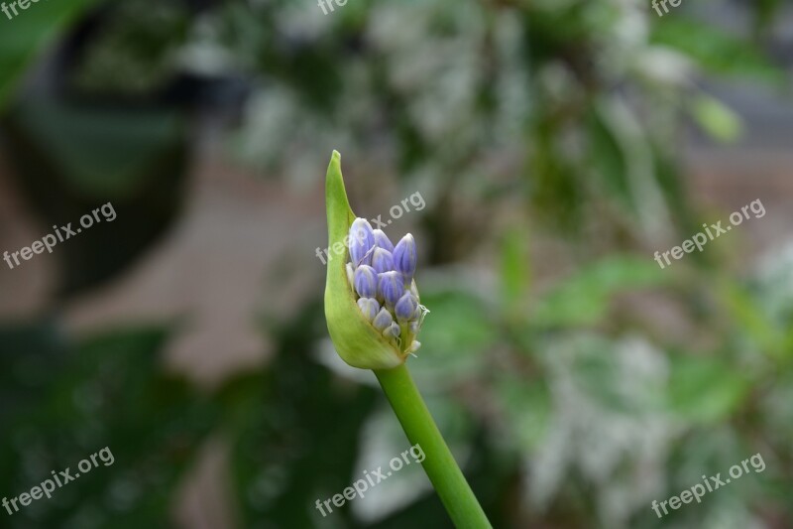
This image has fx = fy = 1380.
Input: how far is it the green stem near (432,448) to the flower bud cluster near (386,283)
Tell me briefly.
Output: roughly 49 mm
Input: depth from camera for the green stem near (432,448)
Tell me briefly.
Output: 389 mm.
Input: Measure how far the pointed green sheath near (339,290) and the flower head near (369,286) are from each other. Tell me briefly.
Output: Just about 11 mm.
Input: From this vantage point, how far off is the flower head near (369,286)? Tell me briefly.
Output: It's about 401 mm away.
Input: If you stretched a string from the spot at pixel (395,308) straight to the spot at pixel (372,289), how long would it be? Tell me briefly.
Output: 9 mm
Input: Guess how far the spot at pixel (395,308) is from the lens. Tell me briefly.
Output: 402 mm from the camera.
